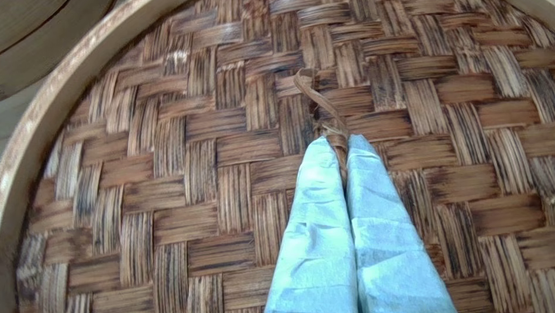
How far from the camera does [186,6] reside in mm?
221

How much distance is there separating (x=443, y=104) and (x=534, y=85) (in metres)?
0.044

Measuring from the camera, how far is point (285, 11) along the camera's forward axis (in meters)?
0.206

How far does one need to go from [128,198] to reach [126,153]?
0.023 m

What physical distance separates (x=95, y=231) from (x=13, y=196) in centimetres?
4.0

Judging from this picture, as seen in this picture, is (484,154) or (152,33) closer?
(484,154)

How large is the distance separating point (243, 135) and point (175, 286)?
0.072 m

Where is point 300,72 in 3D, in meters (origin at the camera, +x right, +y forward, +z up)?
(0.012, 0.186, 0.041)

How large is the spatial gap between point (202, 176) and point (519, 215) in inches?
5.30

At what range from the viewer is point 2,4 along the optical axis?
0.276 meters

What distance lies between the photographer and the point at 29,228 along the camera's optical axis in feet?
0.584

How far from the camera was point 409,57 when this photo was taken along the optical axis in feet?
0.598

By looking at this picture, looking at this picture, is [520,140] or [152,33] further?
[152,33]

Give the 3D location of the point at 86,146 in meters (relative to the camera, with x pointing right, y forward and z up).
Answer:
(-0.093, 0.191, 0.005)

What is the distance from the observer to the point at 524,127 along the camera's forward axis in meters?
0.157

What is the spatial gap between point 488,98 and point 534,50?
38 mm

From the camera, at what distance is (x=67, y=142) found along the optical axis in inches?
7.58

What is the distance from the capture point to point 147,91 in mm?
199

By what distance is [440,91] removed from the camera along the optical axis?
0.172 metres

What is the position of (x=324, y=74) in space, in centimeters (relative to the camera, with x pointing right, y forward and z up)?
(2.4, 18.5, 4.1)
